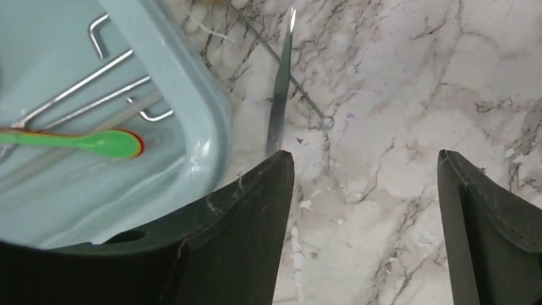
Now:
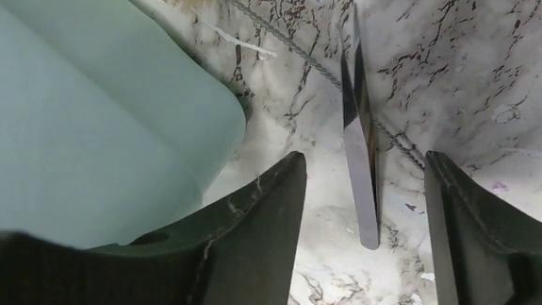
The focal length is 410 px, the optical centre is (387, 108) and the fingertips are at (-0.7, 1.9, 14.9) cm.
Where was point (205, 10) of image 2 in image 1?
[197, 12]
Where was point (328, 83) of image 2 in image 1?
[263, 56]
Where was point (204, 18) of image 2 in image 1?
[193, 17]
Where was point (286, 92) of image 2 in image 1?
[233, 63]
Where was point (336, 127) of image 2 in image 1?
[260, 85]
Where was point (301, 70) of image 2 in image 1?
[248, 49]
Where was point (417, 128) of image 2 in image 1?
[308, 82]
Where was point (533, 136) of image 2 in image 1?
[365, 82]
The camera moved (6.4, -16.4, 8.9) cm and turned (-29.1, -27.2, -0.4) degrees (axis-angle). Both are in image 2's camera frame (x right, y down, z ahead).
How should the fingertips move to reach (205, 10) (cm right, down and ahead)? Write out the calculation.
In image 1: (197, 12)
Lens distortion: small
Corrected for the turn = (197, 12) rotated by (29.1, 27.2, 0.4) degrees = (387, -239)
Parallax in y = -239 - 10 = -249 px
Pixels from centre = -239 - 108 = -347 px
Depth = (focal length * move down - pixels from centre * move ahead) / parallax = (410 * (-16.4) - (-347) * 8.9) / (-249) = (-6724 - (-3088.3)) / (-249) = -3635.7 / (-249) = 14.6 cm
Right of the camera = (x - centre x) * depth / focal length = (205 - 387) * 14.6 / 410 = -6.5 cm
Down from the camera = (y - centre y) * depth / focal length = (10 - 108) * 14.6 / 410 = -3.5 cm
From the fingertips = (right, down, depth) - fingertips = (-6.5, -3.5, 14.6) - (-0.7, 1.9, 14.9) = (-5.8, -5.4, -0.3) cm
Between the fingers? no
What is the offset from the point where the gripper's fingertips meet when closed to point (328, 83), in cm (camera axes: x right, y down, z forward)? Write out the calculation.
In image 1: (263, 56)
Lens distortion: small
Corrected for the turn = (263, 56) rotated by (29.1, 27.2, 0.4) degrees = (463, -192)
Parallax in y = -192 - 83 = -275 px
Pixels from centre = -192 - 108 = -300 px
Depth = (focal length * move down - pixels from centre * move ahead) / parallax = (410 * (-16.4) - (-300) * 8.9) / (-275) = (-6724 - (-2670)) / (-275) = -4054 / (-275) = 14.7 cm
Right of the camera = (x - centre x) * depth / focal length = (328 - 387) * 14.7 / 410 = -2.1 cm
Down from the camera = (y - centre y) * depth / focal length = (83 - 108) * 14.7 / 410 = -0.9 cm
From the fingertips = (right, down, depth) - fingertips = (-2.1, -0.9, 14.7) - (-0.7, 1.9, 14.9) = (-1.4, -2.8, -0.2) cm
Between the fingers? no
